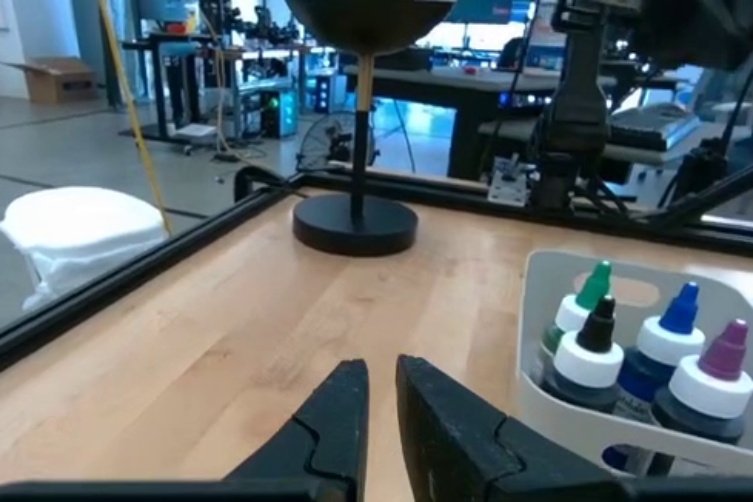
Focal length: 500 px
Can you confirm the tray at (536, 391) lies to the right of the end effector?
yes

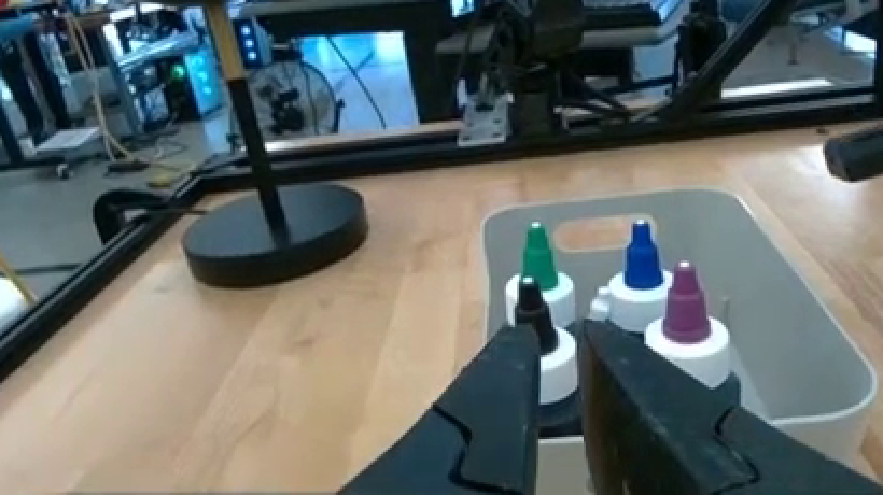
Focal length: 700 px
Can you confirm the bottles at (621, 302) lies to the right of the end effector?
yes

